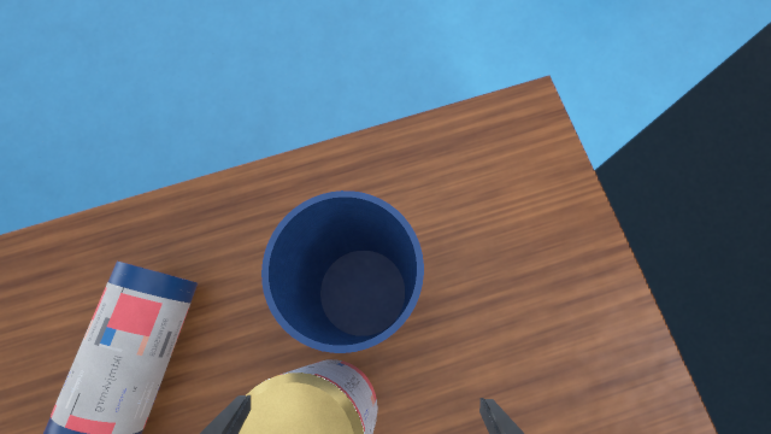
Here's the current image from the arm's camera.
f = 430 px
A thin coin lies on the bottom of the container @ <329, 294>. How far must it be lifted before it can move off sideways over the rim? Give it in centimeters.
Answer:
12.3
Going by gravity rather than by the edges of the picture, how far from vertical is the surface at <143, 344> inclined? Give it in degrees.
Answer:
44
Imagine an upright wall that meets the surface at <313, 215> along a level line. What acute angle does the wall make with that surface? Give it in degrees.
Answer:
1
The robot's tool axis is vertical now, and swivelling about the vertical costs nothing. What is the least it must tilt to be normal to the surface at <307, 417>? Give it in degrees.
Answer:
0
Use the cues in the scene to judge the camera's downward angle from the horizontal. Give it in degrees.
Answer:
75
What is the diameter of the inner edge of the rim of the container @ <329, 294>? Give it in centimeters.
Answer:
7.2
